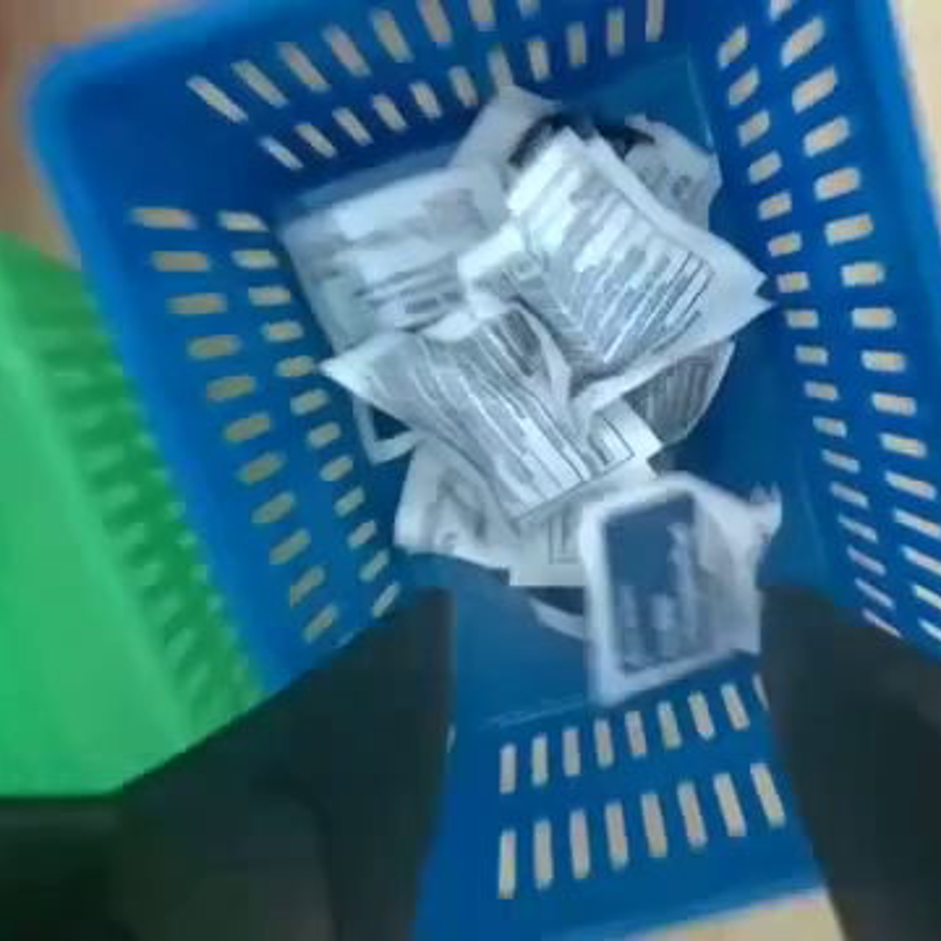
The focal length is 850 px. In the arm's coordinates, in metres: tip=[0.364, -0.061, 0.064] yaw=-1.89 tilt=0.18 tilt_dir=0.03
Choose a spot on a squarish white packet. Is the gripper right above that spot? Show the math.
Squarish white packet: at (670, 589)
Going straight down, the gripper lands at: (612, 521)
Gap right in the picture ~ 0.011 m
Gap up in the picture ~ -0.015 m
Picture right, in the arm's axes = (cos(yaw), sin(yaw)) = (cos(-1.89), sin(-1.89)) = (-0.314, -0.949)
Picture up, in the arm's axes = (-sin(yaw), cos(yaw)) = (0.949, -0.314)
Move = gap right * picture right + gap up * picture up = 0.011 * (-0.314, -0.949) + (-0.015) * (0.949, -0.314) = (-0.018, -0.006) m
Target = tip + move = (0.364, -0.061) + (-0.018, -0.006) = (0.346, -0.067) m
Distance to move = sqrt((-0.018)**2 + (-0.006)**2) = 0.019 m
Lined up (within 0.02 m)? 0.019 < 0.02, so yes
